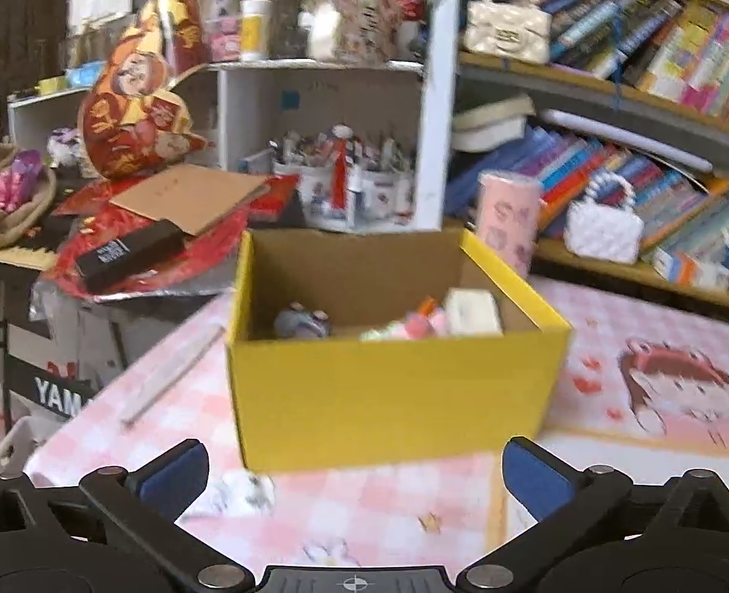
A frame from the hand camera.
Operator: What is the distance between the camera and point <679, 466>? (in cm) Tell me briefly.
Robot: 33.9 cm from the camera.
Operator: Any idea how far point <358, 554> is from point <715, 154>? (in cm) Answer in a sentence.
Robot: It comes to 89.3 cm.
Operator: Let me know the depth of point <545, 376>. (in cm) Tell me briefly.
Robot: Estimated at 32.4 cm.
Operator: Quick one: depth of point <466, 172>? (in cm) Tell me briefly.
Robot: Close to 76.6 cm.
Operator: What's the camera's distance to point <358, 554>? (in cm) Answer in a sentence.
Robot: It's about 26.8 cm away.
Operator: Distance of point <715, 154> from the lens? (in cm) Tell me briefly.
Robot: Somewhere near 65.1 cm.
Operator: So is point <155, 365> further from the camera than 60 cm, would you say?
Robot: no
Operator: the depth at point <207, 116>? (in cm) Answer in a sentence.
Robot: I'd estimate 87.9 cm.
